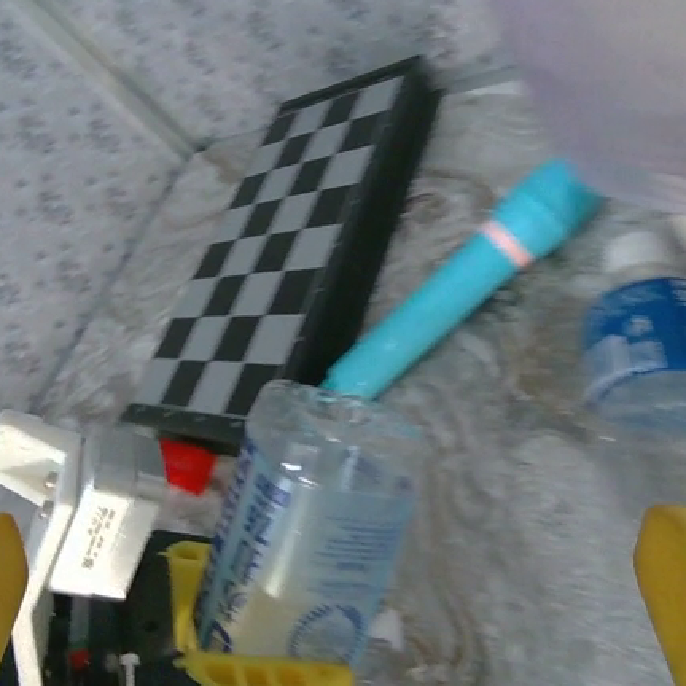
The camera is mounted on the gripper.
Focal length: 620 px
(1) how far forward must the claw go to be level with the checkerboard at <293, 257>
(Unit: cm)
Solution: About 38.0 cm
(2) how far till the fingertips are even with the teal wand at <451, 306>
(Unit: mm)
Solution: About 268 mm
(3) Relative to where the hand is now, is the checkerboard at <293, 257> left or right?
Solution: Left
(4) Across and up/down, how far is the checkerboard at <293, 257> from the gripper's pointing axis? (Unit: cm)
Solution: Left 2.4 cm / down 9.9 cm
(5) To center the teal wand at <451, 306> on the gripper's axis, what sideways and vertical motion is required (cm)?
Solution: Right 7.6 cm / down 8.8 cm
